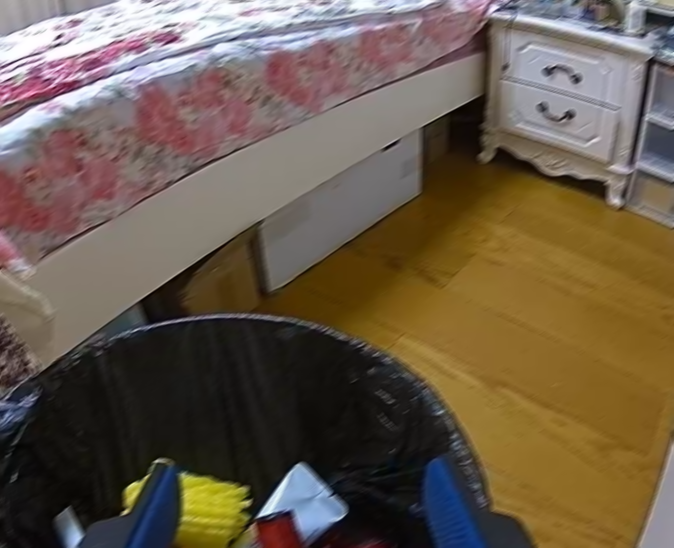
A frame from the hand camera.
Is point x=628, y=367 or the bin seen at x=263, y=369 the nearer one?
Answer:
bin seen at x=263, y=369
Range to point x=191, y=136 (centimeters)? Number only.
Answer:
79.5
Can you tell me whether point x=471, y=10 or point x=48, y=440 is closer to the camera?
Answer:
point x=48, y=440
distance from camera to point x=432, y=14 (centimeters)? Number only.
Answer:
123.5
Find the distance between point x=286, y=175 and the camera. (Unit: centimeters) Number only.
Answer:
102.4
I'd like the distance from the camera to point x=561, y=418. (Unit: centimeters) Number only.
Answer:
87.6
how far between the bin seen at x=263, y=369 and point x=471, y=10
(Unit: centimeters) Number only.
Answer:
146.8
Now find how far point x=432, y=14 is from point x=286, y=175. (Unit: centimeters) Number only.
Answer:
65.9
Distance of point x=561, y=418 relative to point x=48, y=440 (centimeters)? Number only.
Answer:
88.8
